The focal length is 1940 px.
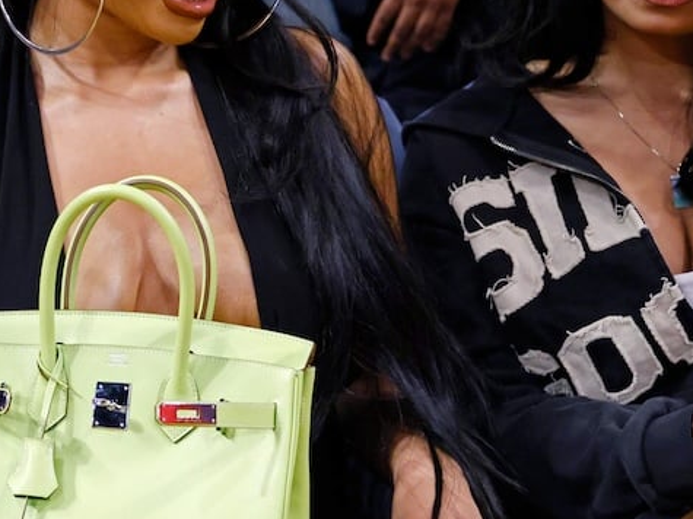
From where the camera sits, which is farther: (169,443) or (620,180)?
(620,180)

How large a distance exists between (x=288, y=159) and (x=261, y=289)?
0.60 feet

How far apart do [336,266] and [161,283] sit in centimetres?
21

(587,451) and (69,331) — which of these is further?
(587,451)

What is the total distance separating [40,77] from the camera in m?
2.44

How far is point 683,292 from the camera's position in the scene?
2.51 meters

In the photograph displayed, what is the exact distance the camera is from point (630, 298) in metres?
2.50

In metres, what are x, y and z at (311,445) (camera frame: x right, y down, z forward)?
(-0.04, 0.23, 2.41)

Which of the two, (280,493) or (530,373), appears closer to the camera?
(280,493)

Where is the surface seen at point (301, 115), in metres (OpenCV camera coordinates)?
(-0.06, -0.18, 2.43)

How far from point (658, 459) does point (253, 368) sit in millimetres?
538

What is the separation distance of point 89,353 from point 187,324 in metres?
0.11

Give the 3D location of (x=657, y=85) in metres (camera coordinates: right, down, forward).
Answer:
(0.42, -0.24, 2.68)

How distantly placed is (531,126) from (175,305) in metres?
0.57

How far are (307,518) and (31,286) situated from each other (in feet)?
1.49

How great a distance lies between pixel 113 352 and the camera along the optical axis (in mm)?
1978

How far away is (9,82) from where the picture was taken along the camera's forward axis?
7.88 feet

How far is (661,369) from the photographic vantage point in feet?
8.22

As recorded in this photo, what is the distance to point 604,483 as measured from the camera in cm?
232

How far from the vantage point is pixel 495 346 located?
253 centimetres

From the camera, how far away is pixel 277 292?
90.9 inches
